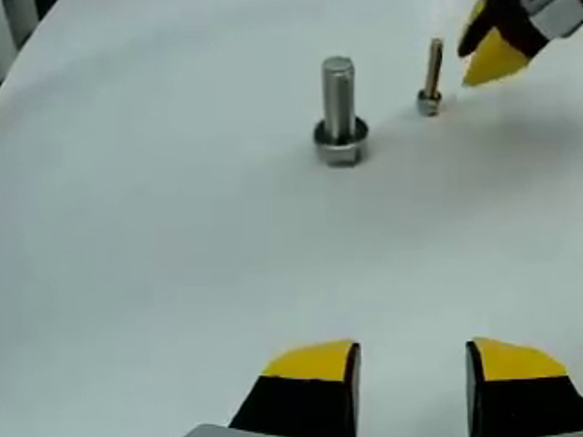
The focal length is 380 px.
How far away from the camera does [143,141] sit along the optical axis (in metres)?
0.297

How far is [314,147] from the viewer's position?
0.868 ft

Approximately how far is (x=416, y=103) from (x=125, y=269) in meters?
0.246

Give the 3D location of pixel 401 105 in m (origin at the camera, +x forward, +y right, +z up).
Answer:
(0.284, 0.085, 0.089)

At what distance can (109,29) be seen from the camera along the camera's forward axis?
0.490 metres

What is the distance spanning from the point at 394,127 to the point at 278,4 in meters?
0.298

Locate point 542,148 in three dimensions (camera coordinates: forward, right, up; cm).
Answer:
(23.4, 18.2, 5.0)

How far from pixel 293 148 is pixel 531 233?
16.8cm

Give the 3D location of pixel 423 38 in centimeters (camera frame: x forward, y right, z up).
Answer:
(35.4, 13.2, 19.0)

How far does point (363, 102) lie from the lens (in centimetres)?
29.1

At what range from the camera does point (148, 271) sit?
21.9 cm

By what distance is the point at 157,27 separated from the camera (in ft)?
1.499

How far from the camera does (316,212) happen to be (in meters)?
0.229

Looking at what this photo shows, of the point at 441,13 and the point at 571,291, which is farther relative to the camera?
the point at 441,13

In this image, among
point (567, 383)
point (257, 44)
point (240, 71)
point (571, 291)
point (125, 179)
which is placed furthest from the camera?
point (257, 44)

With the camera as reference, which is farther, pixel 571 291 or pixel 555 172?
pixel 555 172

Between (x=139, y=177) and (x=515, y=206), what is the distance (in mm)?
261

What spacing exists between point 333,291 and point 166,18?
1.527ft

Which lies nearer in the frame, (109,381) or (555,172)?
(109,381)

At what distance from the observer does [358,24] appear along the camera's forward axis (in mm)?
388

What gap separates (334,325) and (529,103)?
249 millimetres

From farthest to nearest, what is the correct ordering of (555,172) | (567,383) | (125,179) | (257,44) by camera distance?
(257,44), (125,179), (555,172), (567,383)

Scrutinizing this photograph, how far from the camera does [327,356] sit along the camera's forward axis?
10.0 cm
